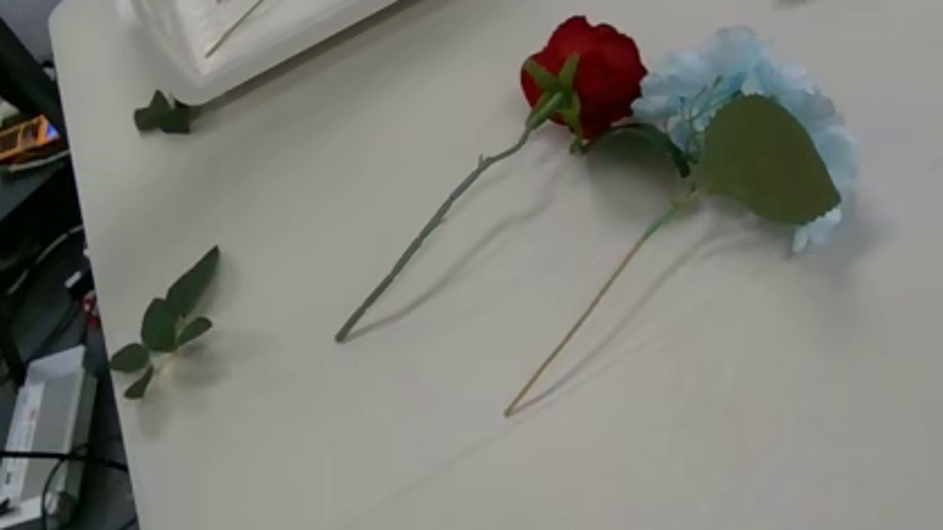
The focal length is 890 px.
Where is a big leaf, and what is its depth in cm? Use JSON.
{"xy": [764, 158], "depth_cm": 52.4}
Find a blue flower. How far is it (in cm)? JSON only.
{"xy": [685, 93], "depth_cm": 59.2}
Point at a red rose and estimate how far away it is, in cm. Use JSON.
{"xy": [607, 77], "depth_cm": 63.4}
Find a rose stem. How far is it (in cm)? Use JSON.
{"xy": [537, 117], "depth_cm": 66.1}
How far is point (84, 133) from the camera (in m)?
0.915
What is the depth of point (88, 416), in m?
1.638
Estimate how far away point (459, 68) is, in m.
0.786
